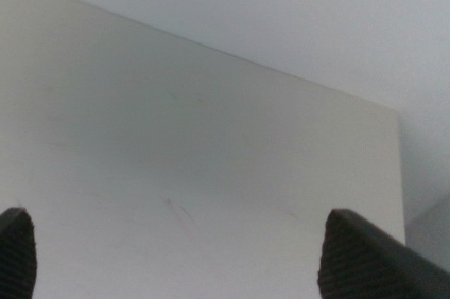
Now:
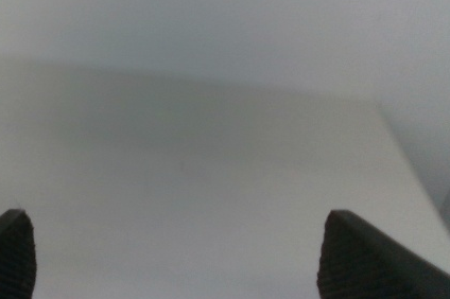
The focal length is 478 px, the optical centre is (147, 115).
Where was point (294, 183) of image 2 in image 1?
[285, 248]
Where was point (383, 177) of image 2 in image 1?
hidden
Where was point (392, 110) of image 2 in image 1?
[413, 125]
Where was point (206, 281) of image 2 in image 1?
out of view
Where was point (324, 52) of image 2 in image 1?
[361, 58]
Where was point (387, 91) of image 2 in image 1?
[416, 108]
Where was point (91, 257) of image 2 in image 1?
out of view
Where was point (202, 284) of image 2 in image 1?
out of view
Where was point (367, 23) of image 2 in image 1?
[421, 40]
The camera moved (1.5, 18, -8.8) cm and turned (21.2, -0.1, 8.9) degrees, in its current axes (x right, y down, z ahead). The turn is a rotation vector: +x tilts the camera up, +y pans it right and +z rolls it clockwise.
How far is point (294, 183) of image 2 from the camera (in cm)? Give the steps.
In image 1: (285, 248)
Lens distortion: small
Without the rotation = (285, 248) rotated by (-21.2, 0.1, -8.9) degrees = (350, 441)
Shift in y = 441 − 183 = 258 px
Pixels from centre = 441 − 115 = 326 px
Depth = (focal length × move down − pixels from centre × move ahead) ÷ shift = (478 × 18 − 326 × (-8.8)) ÷ 258 = (8604 − (-2868.8)) ÷ 258 = 11472.8 ÷ 258 = 44.5 cm
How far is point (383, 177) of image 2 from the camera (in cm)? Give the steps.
In image 1: hidden, so can't triangulate
Estimated depth ≈ 46.9 cm
